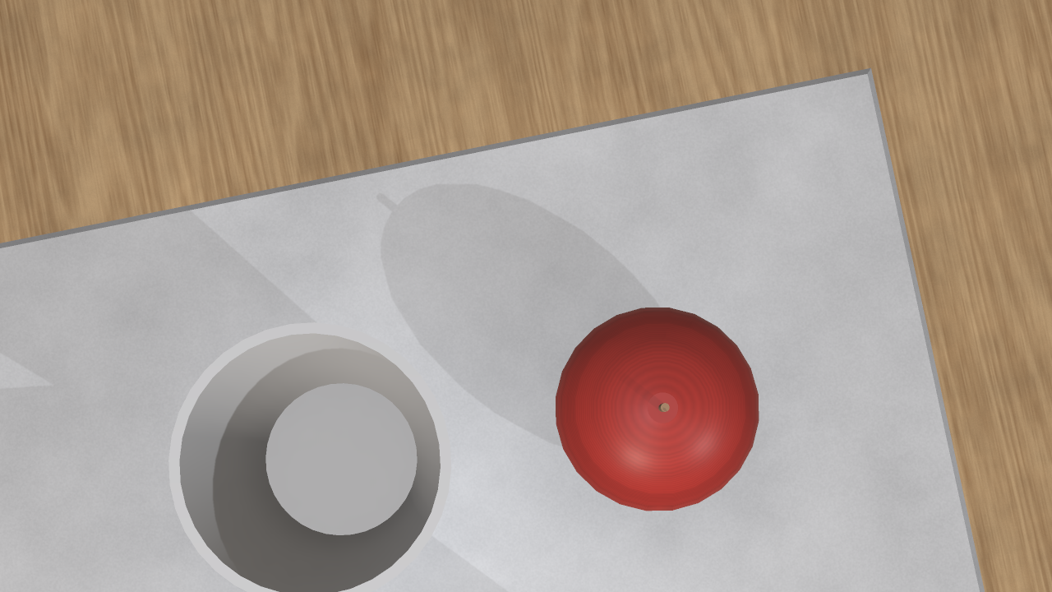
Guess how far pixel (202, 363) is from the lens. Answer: 625 millimeters
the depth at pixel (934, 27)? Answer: 1466 millimeters
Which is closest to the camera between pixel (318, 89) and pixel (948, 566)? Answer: pixel (948, 566)
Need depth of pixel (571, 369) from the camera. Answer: 583 millimeters
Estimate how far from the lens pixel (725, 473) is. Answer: 579 millimeters
